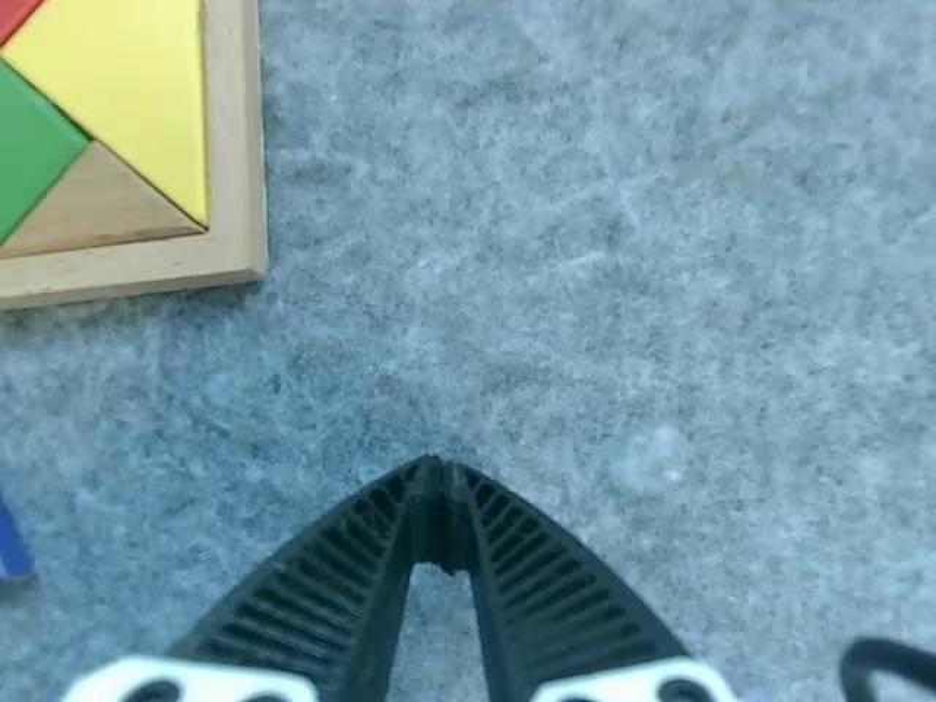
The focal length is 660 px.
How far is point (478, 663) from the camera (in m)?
0.131
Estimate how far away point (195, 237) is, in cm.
14.2
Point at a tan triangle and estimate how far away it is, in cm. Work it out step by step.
Location: (103, 205)
Edge pixels: (89, 145), (102, 244)
Size in the image = √((102 - 89)² + (244 - 145)²) = 100 px
True size ≈ 2.3 cm
Depth = focal length · true size / size in the image = 660 · 2.3 / 100 = 15.2 cm
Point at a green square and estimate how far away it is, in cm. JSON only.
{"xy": [40, 142], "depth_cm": 14.7}
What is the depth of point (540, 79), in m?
0.149
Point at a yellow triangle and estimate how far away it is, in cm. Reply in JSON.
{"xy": [119, 62], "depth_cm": 14.9}
